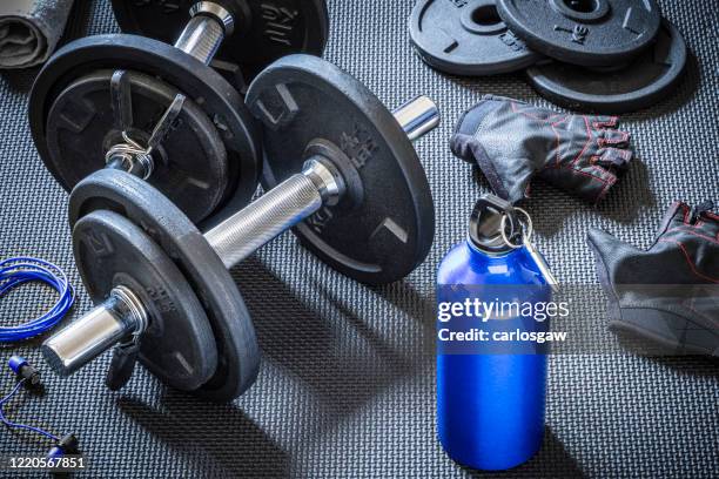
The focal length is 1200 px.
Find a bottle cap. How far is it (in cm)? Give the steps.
Position in the image: (494, 224)
Edge pixels: (492, 254), (494, 195)
Size in pixels = sqrt((494 - 492)^2 + (254 - 195)^2) = 59 px
Physical size ≈ 3.8 cm
Distance = focal length * physical size / size in pixels = 1200 * 3.8 / 59 = 77.3 cm
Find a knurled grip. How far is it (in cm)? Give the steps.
Position in the image: (264, 220)
Edge pixels: (215, 251), (316, 186)
Size in pixels = sqrt((316 - 215)^2 + (251 - 186)^2) = 120 px
Physical size ≈ 9.0 cm
Distance = focal length * physical size / size in pixels = 1200 * 9.0 / 120 = 90.0 cm
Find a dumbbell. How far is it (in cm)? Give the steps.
Position in the image: (328, 196)
Edge pixels: (46, 358), (437, 112)
Size in pixels = sqrt((437 - 46)^2 + (358 - 112)^2) = 462 px
Physical size ≈ 33.4 cm
Distance = focal length * physical size / size in pixels = 1200 * 33.4 / 462 = 86.8 cm
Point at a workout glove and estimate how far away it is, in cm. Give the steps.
Position in the image: (541, 147)
Edge pixels: (456, 135), (627, 161)
Size in pixels = sqrt((627 - 456)^2 + (161 - 135)^2) = 173 px
Physical size ≈ 15.0 cm
Distance = focal length * physical size / size in pixels = 1200 * 15.0 / 173 = 104.0 cm
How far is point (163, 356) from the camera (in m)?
0.88
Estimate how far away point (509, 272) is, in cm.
78.7
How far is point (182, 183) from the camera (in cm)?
96.3
